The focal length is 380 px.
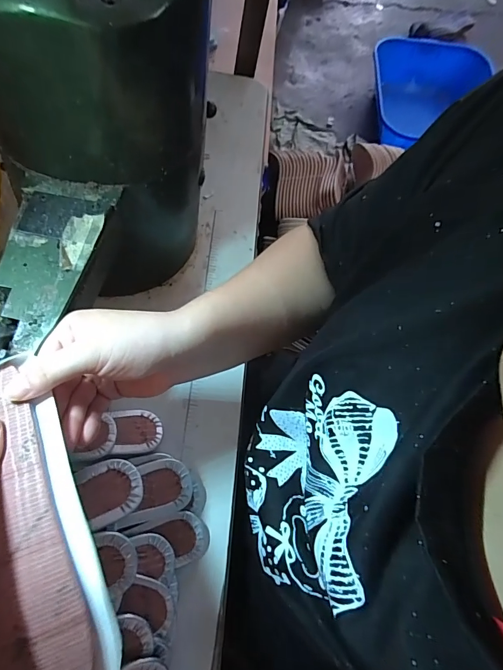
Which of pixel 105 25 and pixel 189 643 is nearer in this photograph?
pixel 105 25

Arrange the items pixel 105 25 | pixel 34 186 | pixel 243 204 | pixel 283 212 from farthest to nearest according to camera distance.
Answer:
pixel 283 212 → pixel 243 204 → pixel 34 186 → pixel 105 25

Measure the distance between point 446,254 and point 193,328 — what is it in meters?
0.156

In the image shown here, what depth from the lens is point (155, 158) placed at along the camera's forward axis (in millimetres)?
329

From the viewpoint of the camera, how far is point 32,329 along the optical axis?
0.264 m

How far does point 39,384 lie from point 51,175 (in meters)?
0.204

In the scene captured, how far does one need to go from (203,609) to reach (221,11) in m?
1.365

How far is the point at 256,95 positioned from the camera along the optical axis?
684 millimetres

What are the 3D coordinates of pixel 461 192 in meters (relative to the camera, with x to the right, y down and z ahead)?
(0.102, -0.073, 0.218)

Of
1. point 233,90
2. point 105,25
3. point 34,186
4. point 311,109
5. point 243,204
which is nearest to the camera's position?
point 105,25

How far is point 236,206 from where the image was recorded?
595 millimetres

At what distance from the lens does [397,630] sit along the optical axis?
186 mm

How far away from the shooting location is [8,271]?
0.905 ft

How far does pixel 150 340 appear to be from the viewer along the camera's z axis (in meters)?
0.256

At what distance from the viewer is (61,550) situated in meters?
0.200

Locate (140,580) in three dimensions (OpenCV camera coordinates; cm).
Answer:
(-10.6, 22.6, 34.1)

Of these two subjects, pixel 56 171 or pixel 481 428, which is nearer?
pixel 481 428

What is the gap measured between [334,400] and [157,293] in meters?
0.317

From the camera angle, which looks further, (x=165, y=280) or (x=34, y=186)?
(x=165, y=280)

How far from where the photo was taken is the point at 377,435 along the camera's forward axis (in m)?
0.243

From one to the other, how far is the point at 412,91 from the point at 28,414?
6.515ft

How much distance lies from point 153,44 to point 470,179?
0.709ft

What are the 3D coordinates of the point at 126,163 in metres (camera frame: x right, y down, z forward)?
(-0.111, -0.148, 0.315)
